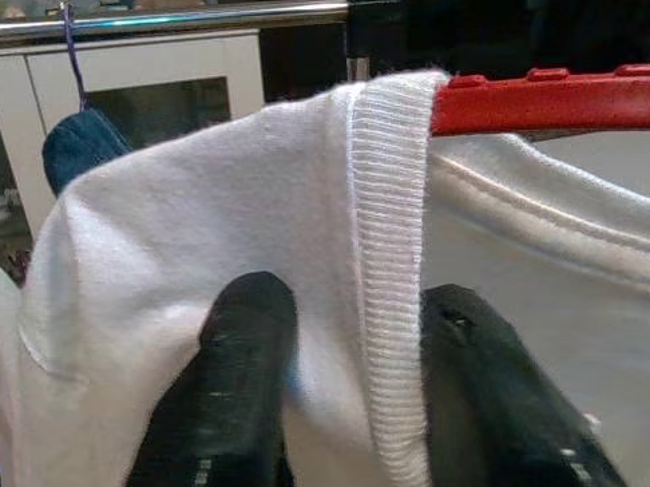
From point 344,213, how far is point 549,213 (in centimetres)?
4.6

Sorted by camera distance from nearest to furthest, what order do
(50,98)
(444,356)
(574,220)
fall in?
(444,356) → (574,220) → (50,98)

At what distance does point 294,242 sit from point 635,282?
0.233 feet

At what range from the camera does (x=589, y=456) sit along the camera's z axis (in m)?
0.061

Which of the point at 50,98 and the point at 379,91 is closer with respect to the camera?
the point at 379,91

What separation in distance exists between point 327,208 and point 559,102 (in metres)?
0.042

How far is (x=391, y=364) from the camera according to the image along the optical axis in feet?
0.274

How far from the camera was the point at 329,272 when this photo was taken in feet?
0.302

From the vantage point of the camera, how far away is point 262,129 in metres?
0.095

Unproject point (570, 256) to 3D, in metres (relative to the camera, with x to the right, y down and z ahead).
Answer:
(0.050, 0.003, 0.111)

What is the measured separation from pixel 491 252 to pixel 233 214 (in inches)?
2.11

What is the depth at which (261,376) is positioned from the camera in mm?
66

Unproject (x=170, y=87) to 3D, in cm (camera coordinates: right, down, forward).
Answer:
(-25.0, -25.2, 88.0)

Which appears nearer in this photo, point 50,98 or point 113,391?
point 113,391

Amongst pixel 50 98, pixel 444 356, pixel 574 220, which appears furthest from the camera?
pixel 50 98

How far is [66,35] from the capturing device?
1.279 feet

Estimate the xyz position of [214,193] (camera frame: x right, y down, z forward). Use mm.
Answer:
(-21, -10, 103)

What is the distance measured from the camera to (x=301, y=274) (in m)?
0.098

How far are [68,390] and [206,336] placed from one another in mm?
68

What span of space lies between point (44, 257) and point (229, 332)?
6.6cm

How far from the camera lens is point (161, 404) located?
0.065 meters

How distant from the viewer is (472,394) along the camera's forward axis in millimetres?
67

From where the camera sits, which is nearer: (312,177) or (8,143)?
(312,177)
